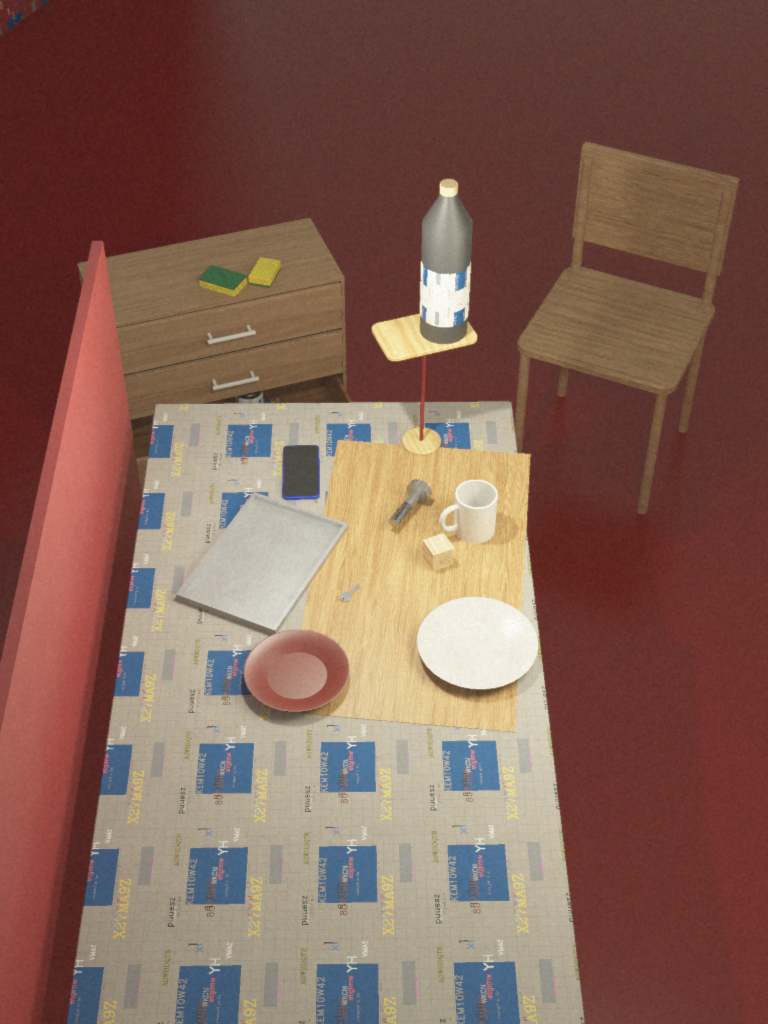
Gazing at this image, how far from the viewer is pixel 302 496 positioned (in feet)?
9.25

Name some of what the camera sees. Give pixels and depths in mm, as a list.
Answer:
- phone (301, 472): 2867 mm
- bottle (445, 268): 2603 mm

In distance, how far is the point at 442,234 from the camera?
8.391ft

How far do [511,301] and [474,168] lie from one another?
812mm

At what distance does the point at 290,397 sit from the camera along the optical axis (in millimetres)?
4033

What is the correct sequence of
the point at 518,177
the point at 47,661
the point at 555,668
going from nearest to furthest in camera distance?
the point at 47,661
the point at 555,668
the point at 518,177

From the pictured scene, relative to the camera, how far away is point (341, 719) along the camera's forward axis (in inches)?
96.59

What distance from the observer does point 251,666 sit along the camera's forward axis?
2.51m

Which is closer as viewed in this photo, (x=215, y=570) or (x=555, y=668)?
(x=215, y=570)

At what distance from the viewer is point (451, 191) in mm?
2528

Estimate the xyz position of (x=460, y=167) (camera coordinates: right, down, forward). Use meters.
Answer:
(0.279, -1.257, 5.432)

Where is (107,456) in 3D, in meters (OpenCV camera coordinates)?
(-0.518, -0.104, 2.788)

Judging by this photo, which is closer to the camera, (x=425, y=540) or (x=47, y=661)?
(x=47, y=661)

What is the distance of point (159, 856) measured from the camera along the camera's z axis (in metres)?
2.27

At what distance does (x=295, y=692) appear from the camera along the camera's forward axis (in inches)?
97.91

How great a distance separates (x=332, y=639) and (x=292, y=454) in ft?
1.62

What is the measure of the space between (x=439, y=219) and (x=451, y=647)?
735mm

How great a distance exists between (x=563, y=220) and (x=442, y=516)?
8.991 ft
